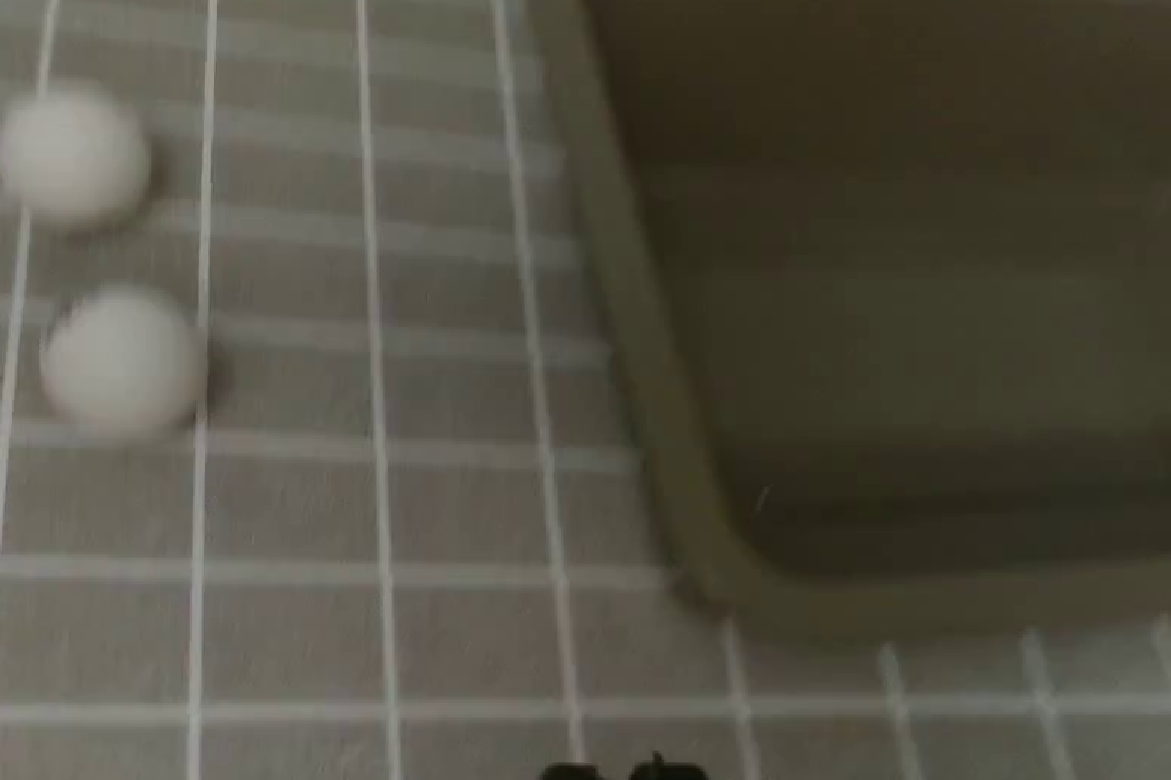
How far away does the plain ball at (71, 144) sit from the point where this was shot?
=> Roughly 40.3 cm
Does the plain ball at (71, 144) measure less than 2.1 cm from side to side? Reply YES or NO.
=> NO
